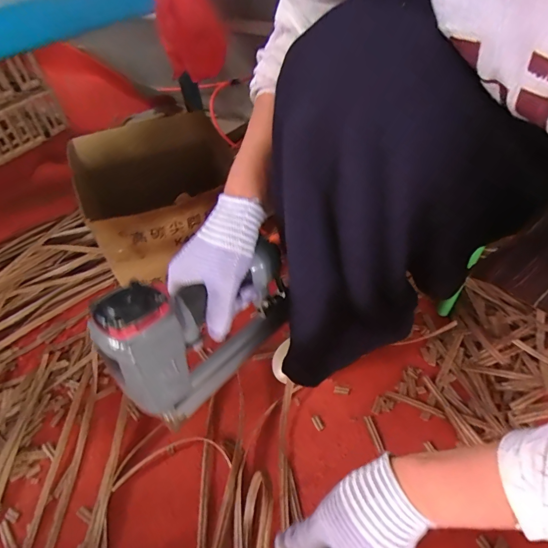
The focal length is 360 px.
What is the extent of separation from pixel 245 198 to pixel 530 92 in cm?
21.6

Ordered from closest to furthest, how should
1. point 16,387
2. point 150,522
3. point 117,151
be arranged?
point 150,522
point 16,387
point 117,151

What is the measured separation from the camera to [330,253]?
0.321 metres

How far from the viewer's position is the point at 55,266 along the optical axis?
2.526 ft

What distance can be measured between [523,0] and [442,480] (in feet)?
0.933

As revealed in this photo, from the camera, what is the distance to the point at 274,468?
53.1 cm

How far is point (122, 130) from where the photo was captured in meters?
0.703

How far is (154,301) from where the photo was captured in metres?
0.283

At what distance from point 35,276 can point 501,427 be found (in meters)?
0.902

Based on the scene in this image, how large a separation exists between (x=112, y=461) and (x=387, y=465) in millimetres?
426

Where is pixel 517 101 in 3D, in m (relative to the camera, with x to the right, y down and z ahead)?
(0.137, -0.097, 0.202)

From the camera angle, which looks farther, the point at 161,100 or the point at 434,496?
the point at 161,100

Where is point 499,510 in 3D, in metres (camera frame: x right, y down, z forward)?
(0.142, 0.149, 0.227)

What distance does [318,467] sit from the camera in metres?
0.533

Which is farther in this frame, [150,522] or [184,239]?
[184,239]

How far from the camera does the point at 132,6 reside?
643 mm

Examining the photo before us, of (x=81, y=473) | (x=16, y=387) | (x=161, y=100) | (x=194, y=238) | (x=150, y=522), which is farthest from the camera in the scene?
(x=161, y=100)

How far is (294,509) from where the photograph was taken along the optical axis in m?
0.497

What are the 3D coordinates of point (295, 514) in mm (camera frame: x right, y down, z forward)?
(29, 330, 493)

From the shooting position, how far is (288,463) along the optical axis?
0.537 metres

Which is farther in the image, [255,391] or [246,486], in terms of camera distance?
[255,391]

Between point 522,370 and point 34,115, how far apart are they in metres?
1.387

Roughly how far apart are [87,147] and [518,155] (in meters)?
0.678
